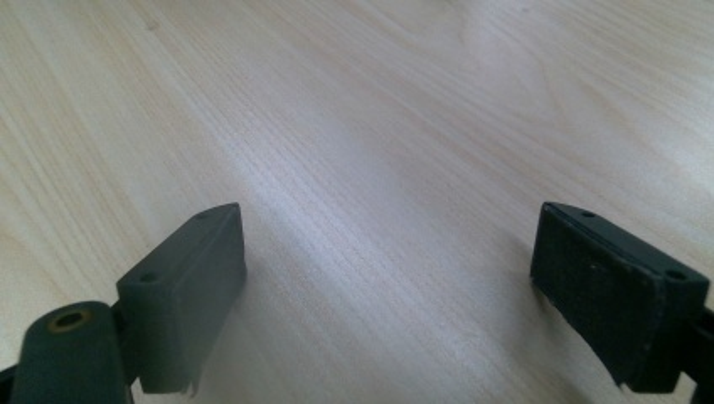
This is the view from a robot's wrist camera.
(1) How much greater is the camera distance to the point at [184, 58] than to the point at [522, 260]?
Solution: The point at [184, 58] sits 0.042 metres further back.
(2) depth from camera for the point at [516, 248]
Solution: About 0.108 metres from the camera.
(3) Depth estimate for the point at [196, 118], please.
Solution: I'd estimate 0.133 metres.
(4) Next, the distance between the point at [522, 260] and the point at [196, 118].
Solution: I get 0.120 metres.
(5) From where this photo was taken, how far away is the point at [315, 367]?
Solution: 0.094 metres or so.
